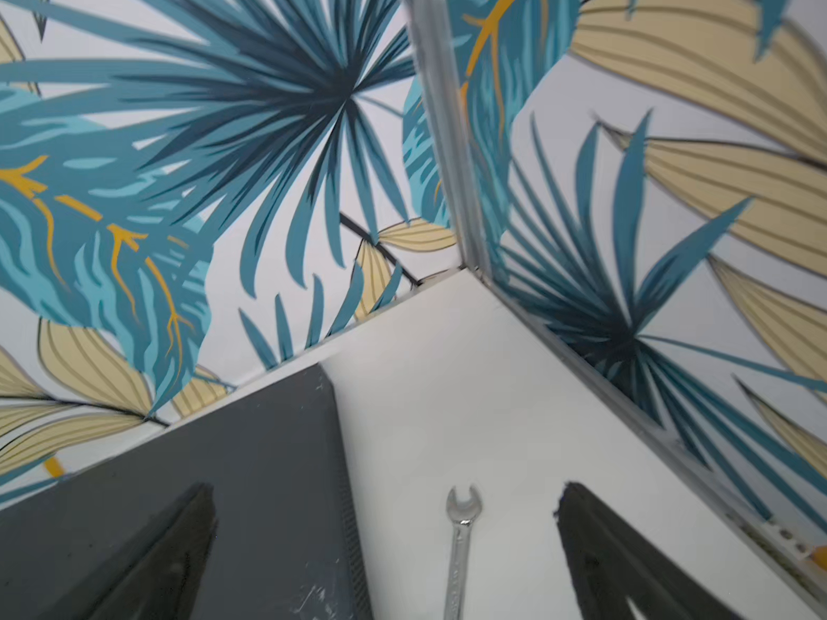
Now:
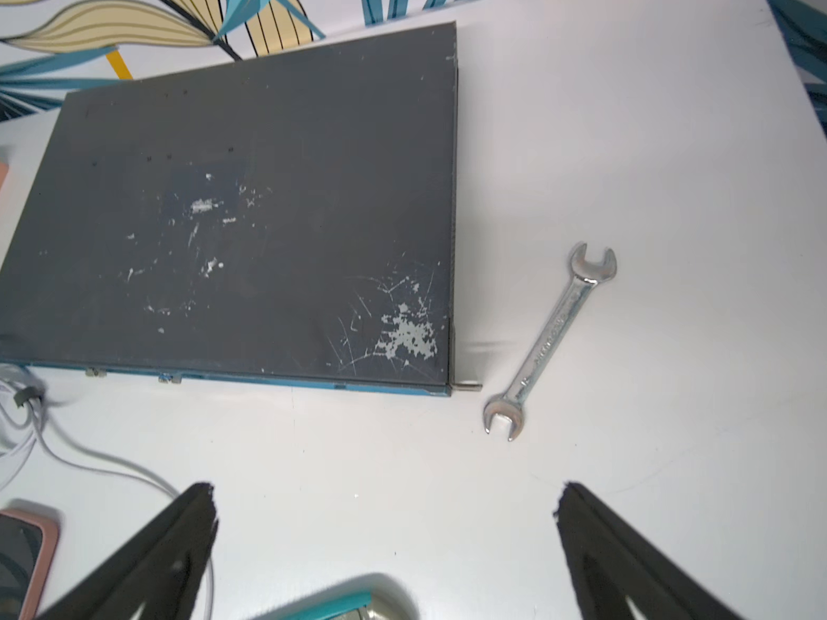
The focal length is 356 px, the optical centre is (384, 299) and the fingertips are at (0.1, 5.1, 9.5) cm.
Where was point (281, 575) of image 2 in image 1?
out of view
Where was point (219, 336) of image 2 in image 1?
out of view
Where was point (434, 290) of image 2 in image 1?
[338, 590]
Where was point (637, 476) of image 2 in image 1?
out of view
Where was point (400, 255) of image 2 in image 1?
[305, 567]
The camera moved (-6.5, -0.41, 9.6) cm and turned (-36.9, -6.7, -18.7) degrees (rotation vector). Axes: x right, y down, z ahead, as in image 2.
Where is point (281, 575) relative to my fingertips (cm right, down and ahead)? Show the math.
Same point in image 1: out of view, so can't triangulate
Depth: about 25.5 cm
Right of the camera: about -7.4 cm
Down from the camera: about 18.6 cm
From the fingertips = (right, down, depth) - fingertips = (-7.4, 18.6, 25.5) - (0.1, 5.1, 9.5) = (-7.5, 13.5, 16.0) cm
Between the fingers? no
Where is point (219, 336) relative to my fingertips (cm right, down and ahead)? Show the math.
Same point in image 1: out of view, so can't triangulate
Depth: about 27.1 cm
Right of the camera = (x - centre x) * depth / focal length = (219 - 384) * 27.1 / 356 = -12.6 cm
Down from the camera = (y - centre y) * depth / focal length = (336 - 299) * 27.1 / 356 = 2.8 cm
From the fingertips = (right, down, depth) - fingertips = (-12.6, 2.8, 27.1) - (0.1, 5.1, 9.5) = (-12.7, -2.3, 17.6) cm
Between the fingers? no
